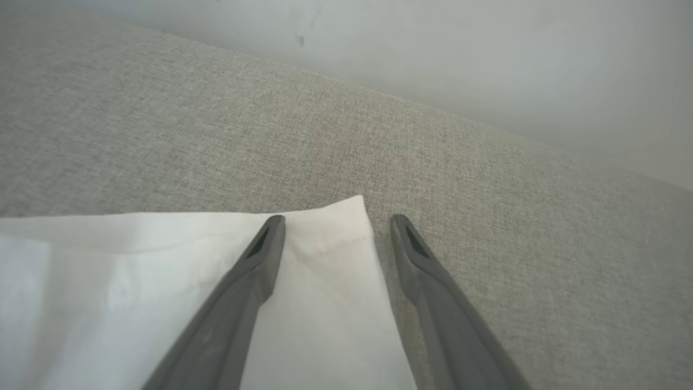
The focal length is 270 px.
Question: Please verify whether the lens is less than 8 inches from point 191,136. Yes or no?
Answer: Yes.

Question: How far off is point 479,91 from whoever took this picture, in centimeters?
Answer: 26.8 centimeters.

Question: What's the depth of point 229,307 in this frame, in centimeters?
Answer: 6.7 centimeters.

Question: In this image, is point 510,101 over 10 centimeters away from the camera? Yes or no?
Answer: Yes.

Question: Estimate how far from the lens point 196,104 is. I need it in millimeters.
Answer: 132 millimeters.

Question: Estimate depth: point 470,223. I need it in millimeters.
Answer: 122 millimeters.

